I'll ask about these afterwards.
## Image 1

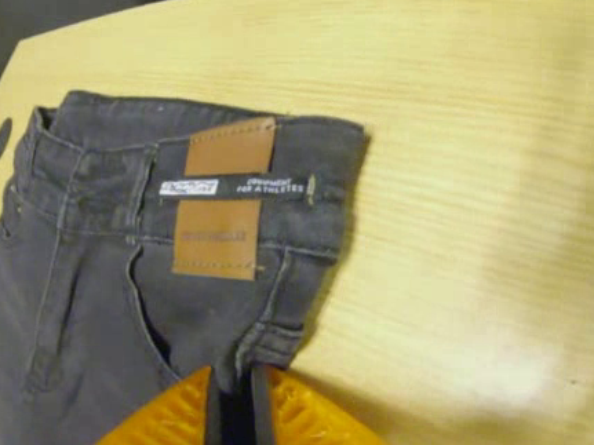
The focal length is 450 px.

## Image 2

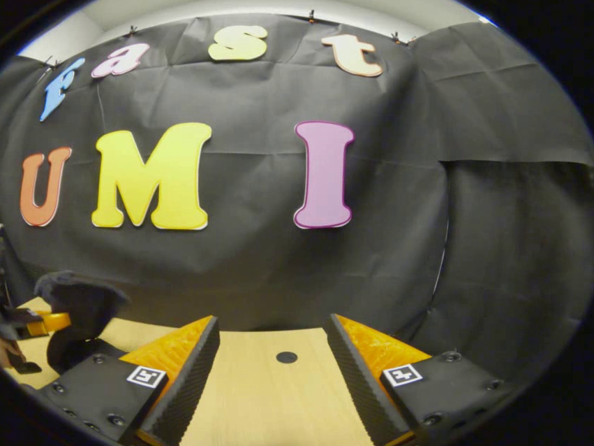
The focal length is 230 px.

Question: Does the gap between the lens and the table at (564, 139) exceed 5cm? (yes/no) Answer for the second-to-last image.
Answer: yes

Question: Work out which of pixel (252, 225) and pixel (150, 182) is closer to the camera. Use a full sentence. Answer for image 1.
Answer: Between pixel (252, 225) and pixel (150, 182), the one that comes first in depth is pixel (252, 225).

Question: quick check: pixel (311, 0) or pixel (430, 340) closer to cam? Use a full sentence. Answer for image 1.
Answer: Checking pixel (311, 0) against pixel (430, 340), the one with less depth is pixel (430, 340).

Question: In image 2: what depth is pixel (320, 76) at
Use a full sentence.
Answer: The distance from the camera to pixel (320, 76) is 57.9cm.

